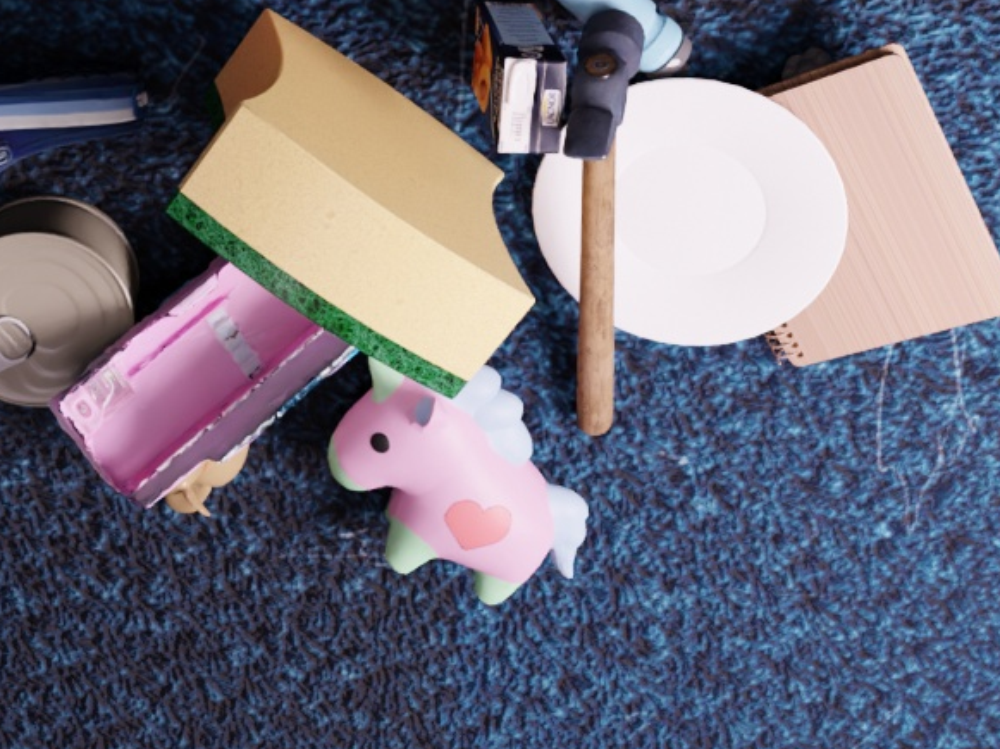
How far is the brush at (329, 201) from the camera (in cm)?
95.4
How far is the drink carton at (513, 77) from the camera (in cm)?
99.5
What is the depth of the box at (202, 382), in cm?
101.5
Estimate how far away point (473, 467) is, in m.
1.06
